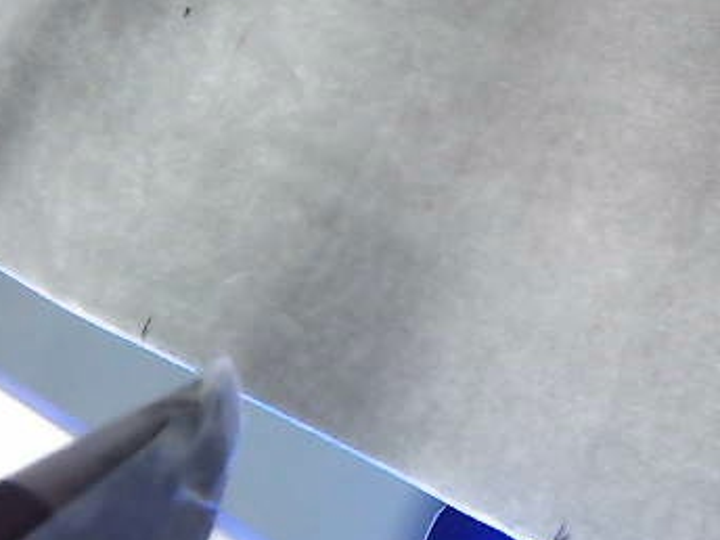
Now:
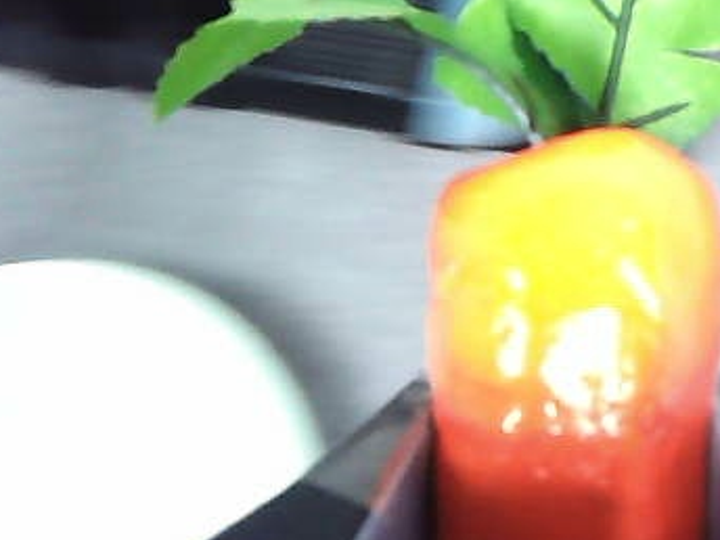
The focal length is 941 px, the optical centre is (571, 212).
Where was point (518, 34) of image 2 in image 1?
out of view
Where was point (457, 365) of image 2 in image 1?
moved
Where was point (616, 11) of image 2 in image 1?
out of view
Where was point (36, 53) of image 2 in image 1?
out of view
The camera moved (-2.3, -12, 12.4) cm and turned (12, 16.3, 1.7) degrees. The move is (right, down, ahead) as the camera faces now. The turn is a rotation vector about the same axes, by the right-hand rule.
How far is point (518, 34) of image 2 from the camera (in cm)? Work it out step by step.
Same point in image 1: out of view, so can't triangulate
Estimated depth ≈ 12.8 cm
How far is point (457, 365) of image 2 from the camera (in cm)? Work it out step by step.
Same point in image 1: it moved, so can't triangulate
Estimated depth ≈ 10.3 cm
